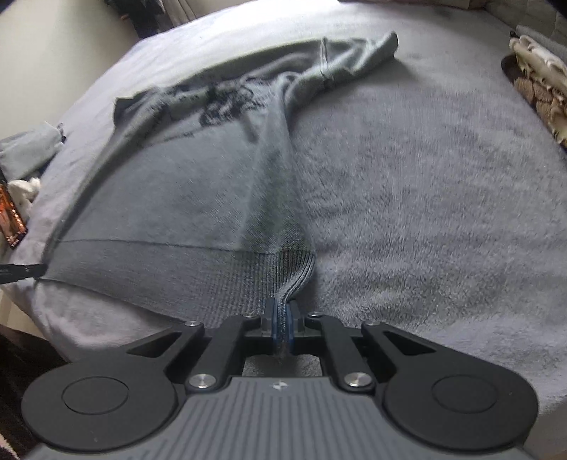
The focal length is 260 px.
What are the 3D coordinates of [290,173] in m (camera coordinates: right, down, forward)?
(0.007, -0.053, 0.206)

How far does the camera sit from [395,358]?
0.061 m

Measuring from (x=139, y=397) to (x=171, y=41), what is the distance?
1394 millimetres

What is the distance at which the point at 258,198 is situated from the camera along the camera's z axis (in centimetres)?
20.5

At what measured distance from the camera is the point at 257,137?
256 mm

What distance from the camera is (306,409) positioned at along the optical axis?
0.157 ft

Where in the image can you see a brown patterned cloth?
(533,84)

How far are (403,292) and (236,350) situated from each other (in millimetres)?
118

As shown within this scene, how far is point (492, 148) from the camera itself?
0.179m

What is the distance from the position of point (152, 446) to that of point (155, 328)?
168mm

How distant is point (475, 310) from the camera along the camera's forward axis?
12.7 cm

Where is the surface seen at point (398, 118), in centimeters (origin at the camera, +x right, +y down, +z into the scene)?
(11.9, -12.3, 23.0)

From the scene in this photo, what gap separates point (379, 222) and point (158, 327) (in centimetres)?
18.3

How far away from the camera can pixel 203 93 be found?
0.341m

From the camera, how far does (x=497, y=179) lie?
0.164 m

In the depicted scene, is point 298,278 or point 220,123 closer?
point 298,278

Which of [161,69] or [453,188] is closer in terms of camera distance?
[453,188]

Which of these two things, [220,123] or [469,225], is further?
[220,123]
